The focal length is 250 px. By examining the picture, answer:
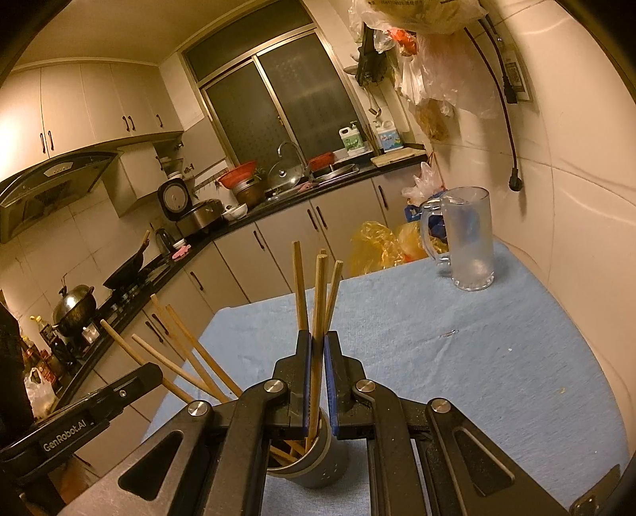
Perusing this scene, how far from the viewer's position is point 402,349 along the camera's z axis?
302 millimetres

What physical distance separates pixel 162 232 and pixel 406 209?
1.64 metres

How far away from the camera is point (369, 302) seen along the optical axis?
1.360 ft

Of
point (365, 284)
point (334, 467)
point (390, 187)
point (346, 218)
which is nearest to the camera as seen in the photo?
point (334, 467)

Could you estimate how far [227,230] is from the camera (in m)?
1.47

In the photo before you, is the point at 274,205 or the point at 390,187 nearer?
the point at 390,187

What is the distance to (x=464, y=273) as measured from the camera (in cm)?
33.0

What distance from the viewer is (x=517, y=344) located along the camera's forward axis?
214 millimetres

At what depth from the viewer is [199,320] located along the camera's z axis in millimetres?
1238

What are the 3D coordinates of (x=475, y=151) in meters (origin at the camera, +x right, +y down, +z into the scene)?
(0.489, -0.374, 0.547)

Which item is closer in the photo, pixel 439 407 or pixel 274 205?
pixel 439 407

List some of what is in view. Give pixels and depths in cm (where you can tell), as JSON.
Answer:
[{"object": "bench", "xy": [457, 357], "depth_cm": 25.1}, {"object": "grey holder", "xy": [318, 464], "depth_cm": 15.4}, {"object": "clear mug", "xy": [469, 242]}, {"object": "blue-clothed table", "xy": [477, 357], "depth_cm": 23.5}]

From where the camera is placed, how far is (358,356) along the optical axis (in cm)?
32.4

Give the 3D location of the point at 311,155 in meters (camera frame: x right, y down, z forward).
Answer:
(-0.019, -0.925, 1.740)

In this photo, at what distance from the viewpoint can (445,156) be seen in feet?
2.68

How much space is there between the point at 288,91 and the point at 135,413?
87.24 inches

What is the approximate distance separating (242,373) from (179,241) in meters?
1.47

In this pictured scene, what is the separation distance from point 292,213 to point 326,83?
44.46 inches
